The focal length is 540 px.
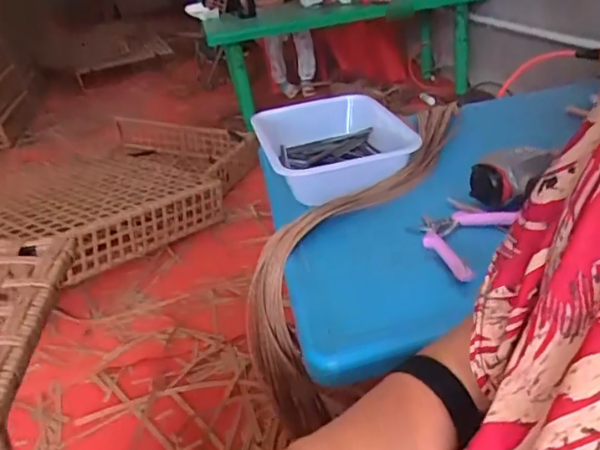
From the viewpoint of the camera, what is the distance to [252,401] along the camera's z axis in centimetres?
114.5

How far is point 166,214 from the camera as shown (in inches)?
69.60

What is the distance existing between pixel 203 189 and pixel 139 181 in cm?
21.3

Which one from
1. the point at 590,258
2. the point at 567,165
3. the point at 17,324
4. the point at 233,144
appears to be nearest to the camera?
the point at 590,258

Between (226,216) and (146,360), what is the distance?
32.36 inches

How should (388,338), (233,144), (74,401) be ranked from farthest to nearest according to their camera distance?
(233,144), (74,401), (388,338)

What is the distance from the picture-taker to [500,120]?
1.010 meters

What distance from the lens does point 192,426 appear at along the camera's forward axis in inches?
44.01

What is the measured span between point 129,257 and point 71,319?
228mm

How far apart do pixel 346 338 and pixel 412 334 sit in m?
0.065

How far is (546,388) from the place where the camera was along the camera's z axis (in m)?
0.233

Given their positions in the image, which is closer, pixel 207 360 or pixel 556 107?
pixel 556 107

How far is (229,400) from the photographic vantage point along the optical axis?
1.178 m

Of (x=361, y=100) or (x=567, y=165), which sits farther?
(x=361, y=100)

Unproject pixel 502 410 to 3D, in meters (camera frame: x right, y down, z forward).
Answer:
(0.095, 0.087, 0.250)

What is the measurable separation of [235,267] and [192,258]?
16.4cm

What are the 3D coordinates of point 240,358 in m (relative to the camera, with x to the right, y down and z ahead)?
(-0.138, 0.313, 1.289)

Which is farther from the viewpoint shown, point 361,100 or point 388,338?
point 361,100

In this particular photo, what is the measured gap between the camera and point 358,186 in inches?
31.18

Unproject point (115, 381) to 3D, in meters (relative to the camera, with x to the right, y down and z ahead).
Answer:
(-0.416, 0.356, 1.268)

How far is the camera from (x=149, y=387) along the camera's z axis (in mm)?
1259

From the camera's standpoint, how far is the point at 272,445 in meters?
1.048

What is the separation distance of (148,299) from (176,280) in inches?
7.65
